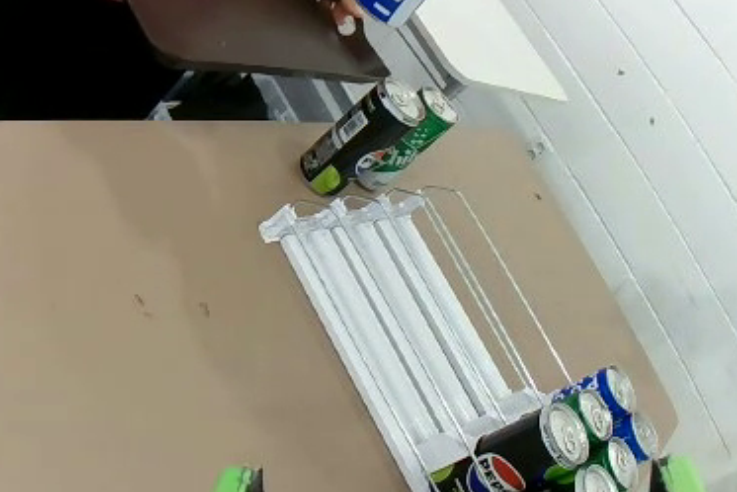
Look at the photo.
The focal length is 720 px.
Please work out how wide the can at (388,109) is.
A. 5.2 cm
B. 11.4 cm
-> A.
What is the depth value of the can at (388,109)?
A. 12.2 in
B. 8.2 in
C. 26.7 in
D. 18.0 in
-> C.
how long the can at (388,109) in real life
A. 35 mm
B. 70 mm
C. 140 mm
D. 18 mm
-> C.
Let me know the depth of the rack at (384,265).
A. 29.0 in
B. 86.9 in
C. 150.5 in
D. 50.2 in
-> A.
